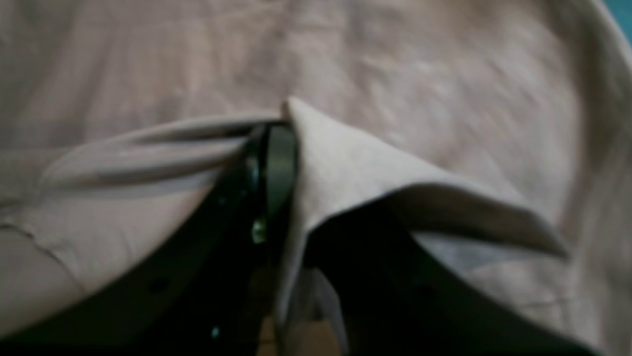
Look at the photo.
Tell me the distance between the camera and the T-shirt near (387, 41).
a: 26.3 centimetres
b: 14.0 centimetres
=> b
Distance, the spot at pixel (30, 88) to the T-shirt near (387, 41)?
a: 18.6 centimetres
b: 10.5 centimetres
c: 6.0 centimetres
d: 3.4 centimetres
=> a
How far away does the spot at pixel (488, 163) sit from the point where this was shot?
a: 27.2 centimetres
b: 12.4 centimetres
=> b
Which of the spot at pixel (601, 104) and the spot at pixel (30, 88) is at the front, depth-wise?
a: the spot at pixel (30, 88)
b: the spot at pixel (601, 104)
=> b
Please determine how far apart the spot at pixel (64, 131) and the spot at pixel (488, 163) are.
a: 19.5 centimetres
b: 11.1 centimetres
=> a
